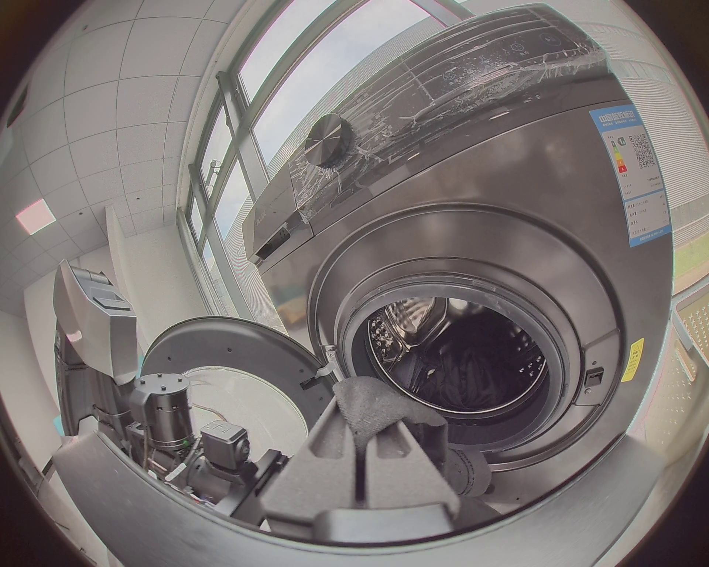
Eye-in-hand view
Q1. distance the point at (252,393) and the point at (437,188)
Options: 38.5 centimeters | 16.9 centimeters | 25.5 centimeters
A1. 38.5 centimeters

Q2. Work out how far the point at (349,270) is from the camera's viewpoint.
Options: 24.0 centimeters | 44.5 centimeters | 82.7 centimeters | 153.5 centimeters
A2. 24.0 centimeters

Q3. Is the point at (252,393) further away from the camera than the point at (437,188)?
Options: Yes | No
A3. Yes

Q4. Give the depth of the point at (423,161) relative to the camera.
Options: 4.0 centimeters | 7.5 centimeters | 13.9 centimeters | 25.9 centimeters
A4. 13.9 centimeters

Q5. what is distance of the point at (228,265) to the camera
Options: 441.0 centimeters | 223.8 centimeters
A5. 223.8 centimeters

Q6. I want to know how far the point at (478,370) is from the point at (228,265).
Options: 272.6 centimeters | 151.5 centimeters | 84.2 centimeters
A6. 272.6 centimeters

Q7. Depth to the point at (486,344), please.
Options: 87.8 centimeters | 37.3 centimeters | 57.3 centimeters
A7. 37.3 centimeters

